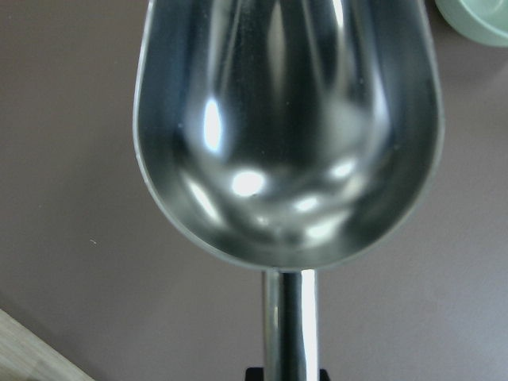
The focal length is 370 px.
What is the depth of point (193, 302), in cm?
31.6
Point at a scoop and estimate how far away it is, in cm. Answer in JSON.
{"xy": [288, 131], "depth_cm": 13.1}
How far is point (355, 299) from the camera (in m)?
0.322
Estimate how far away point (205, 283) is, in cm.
31.6
